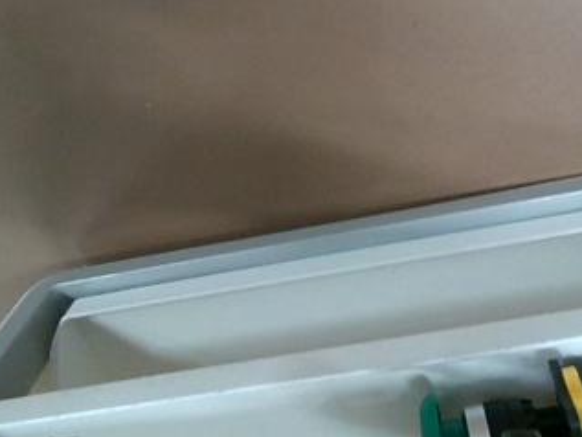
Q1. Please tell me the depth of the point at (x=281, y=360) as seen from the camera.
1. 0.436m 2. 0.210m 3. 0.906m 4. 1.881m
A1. 2

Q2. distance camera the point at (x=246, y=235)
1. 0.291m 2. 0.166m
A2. 1

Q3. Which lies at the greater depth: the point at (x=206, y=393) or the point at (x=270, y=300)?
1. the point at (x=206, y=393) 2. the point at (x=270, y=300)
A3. 2

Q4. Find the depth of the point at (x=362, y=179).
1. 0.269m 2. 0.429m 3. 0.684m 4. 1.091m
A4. 1

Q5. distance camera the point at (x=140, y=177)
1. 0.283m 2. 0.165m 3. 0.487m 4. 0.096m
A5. 1

